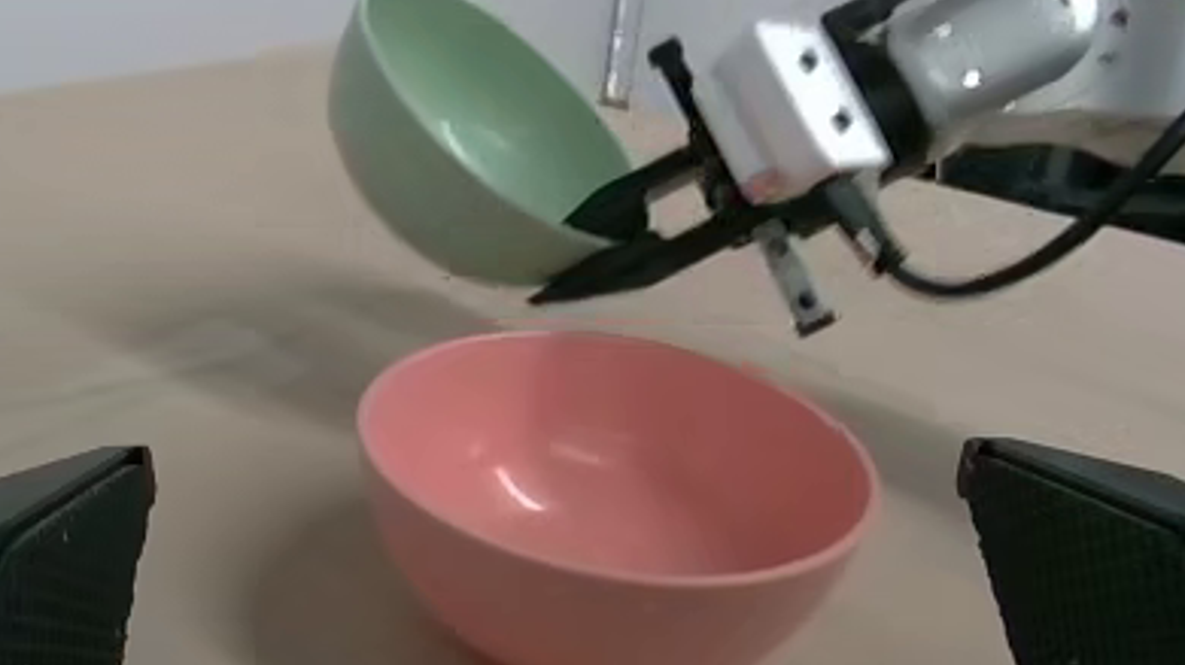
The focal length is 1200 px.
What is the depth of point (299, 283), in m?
0.539
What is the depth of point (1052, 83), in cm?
37.7
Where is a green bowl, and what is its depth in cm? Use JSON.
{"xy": [487, 101], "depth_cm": 48.3}
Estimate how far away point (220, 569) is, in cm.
33.8
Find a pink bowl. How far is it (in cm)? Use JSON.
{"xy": [621, 511], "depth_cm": 36.5}
